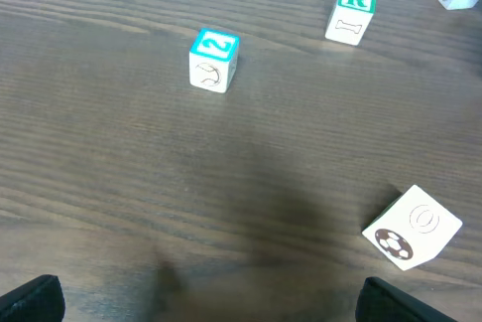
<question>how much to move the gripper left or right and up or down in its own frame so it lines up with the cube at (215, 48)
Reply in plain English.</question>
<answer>The in-plane displacement from the gripper axis to the cube at (215, 48) amounts to 0.6cm right and 5.5cm up.</answer>
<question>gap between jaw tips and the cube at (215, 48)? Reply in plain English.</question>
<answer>Measured from the fingertips, the cube at (215, 48) is 18.1cm away.</answer>
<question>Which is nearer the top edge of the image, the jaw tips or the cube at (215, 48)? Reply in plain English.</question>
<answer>The cube at (215, 48) is nearer the top of the image than the jaw tips.</answer>
